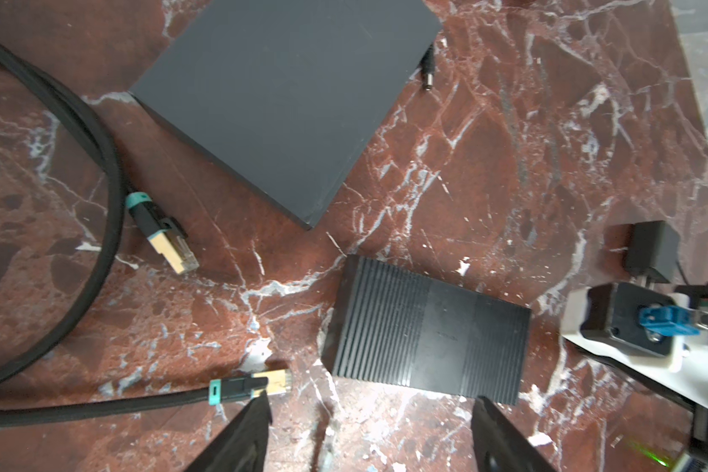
> To put the larger smooth black box near (286, 98) where the switch is, should it go right or left in the photo?
right
> Hey, if I want the gripper to keep clear of the larger smooth black box near (286, 98), should it head down or up in the picture?
down
